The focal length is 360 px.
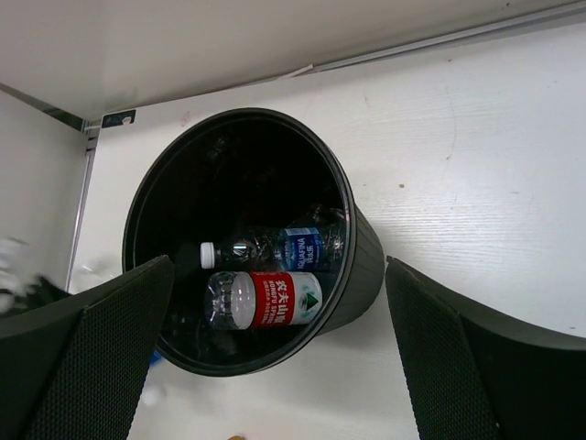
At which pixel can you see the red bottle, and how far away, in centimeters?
[265,300], 38.0 centimeters

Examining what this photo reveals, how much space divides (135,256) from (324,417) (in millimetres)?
346

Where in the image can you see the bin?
(366, 268)

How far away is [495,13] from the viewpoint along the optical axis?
51.9cm

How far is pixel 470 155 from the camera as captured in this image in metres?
0.497

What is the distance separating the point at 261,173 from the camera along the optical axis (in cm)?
43.8

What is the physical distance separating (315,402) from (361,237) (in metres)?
0.292

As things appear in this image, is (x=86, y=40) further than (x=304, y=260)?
Yes

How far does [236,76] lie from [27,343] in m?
0.701

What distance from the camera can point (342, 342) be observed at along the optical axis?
516 mm

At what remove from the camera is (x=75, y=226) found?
0.848 metres

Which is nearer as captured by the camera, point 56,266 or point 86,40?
point 86,40

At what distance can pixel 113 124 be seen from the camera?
843mm

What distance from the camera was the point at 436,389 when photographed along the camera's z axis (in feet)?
0.320

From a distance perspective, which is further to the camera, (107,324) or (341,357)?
(341,357)

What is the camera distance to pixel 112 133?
2.754 feet

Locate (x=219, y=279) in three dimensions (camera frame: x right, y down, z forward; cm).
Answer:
(-7.9, 5.7, 38.2)

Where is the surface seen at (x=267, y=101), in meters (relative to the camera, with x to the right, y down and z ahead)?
(-0.048, -0.232, 0.670)

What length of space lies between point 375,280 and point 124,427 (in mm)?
380
